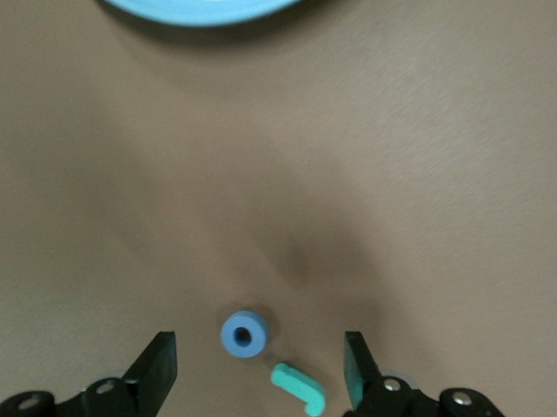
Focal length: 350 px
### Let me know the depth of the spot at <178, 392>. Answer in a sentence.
From the lens, the spot at <178, 392> is about 20.7 centimeters away.

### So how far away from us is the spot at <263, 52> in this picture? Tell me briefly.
The spot at <263, 52> sits 17.7 centimeters from the camera.

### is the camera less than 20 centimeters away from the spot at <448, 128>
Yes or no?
yes

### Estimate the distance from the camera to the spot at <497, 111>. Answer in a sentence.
The camera's distance to the spot at <497, 111> comes out to 16.1 centimeters.

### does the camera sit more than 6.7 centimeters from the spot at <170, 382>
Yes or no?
yes

